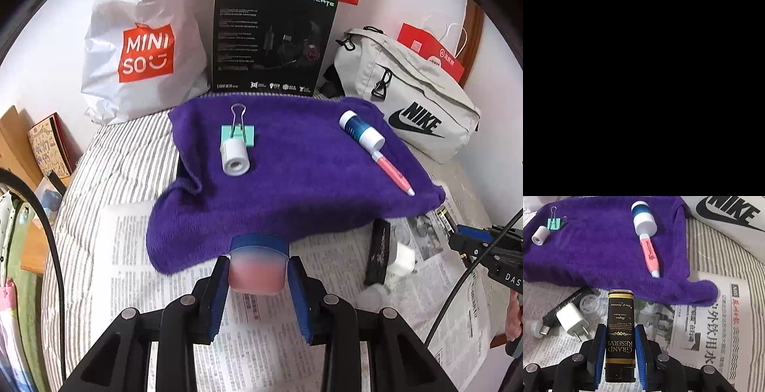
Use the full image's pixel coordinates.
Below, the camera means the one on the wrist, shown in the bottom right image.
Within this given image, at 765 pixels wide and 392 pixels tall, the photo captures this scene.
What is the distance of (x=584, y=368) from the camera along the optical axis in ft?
0.222

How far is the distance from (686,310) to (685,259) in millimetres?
65

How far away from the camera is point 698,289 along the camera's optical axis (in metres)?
0.164

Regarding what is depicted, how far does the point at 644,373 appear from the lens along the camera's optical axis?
0.072 metres

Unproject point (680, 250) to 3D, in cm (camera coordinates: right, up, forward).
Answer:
(4.9, 5.8, 19.4)

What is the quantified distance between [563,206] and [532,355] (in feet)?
1.102

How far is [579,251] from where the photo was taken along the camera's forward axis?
0.233m

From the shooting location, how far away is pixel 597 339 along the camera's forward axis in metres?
0.091

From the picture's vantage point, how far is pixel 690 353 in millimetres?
161

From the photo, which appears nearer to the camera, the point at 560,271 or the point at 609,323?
the point at 609,323

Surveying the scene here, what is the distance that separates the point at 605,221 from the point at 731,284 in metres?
0.255

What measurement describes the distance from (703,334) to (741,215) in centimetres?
21.1

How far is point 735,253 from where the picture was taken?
24.3 cm

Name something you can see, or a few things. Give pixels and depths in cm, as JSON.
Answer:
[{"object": "black box", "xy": [620, 332], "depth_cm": 11.1}]

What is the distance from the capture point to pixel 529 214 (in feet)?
1.118

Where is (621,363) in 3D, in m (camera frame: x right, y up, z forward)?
(-0.015, -0.050, 0.100)

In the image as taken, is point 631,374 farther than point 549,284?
No

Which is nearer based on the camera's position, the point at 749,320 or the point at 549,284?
the point at 749,320
